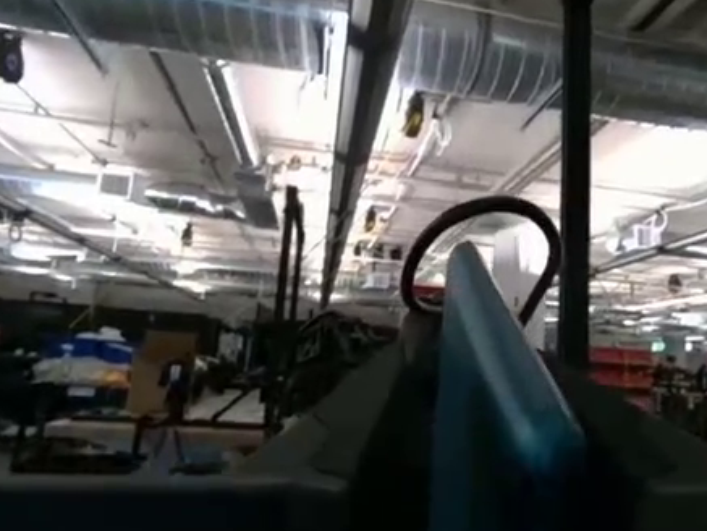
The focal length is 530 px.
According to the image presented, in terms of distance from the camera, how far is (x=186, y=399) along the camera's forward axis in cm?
244.3

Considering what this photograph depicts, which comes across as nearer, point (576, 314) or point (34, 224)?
point (576, 314)

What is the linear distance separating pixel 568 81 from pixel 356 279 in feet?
16.039

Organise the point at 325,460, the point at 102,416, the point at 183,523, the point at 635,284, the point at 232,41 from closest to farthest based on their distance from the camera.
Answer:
the point at 183,523, the point at 325,460, the point at 102,416, the point at 232,41, the point at 635,284

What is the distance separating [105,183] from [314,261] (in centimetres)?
217.9

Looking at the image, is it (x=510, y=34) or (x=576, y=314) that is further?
(x=510, y=34)

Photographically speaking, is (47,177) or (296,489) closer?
(296,489)

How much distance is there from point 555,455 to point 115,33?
3531 mm

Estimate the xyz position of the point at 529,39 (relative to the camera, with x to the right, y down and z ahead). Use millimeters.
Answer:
(955, -1223, 2763)

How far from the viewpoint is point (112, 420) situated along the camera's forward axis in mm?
2360

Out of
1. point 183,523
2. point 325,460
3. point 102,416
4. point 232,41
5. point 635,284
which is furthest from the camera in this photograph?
point 635,284

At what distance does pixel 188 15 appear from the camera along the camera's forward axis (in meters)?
2.943

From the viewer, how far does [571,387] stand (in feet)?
0.262

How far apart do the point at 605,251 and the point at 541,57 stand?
10.658ft

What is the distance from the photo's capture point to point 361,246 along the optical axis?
18.835 feet

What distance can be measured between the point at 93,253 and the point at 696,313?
6.600 meters

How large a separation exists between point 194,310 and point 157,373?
3.323 meters

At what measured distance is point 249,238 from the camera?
588.0 centimetres

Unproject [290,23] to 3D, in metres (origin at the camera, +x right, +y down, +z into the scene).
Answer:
(-0.331, -1.303, 2.910)

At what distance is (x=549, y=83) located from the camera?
9.645 ft

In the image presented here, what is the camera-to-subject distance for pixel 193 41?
121.36 inches

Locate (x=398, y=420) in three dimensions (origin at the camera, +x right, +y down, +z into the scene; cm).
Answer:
(0.7, 2.3, 7.6)

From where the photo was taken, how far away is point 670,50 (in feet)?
8.900
